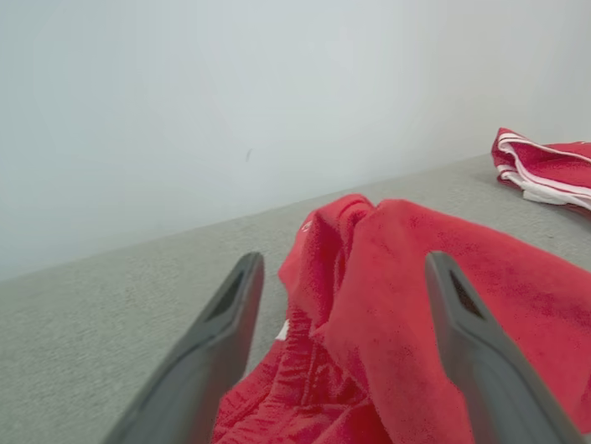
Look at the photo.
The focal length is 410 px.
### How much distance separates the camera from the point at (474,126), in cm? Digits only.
67.2

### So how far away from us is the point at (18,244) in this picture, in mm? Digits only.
438

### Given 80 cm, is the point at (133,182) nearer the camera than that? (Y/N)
Y.

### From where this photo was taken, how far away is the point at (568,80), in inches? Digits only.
28.8

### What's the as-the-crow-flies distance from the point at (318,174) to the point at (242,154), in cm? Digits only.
11.7

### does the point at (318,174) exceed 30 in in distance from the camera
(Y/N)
N.

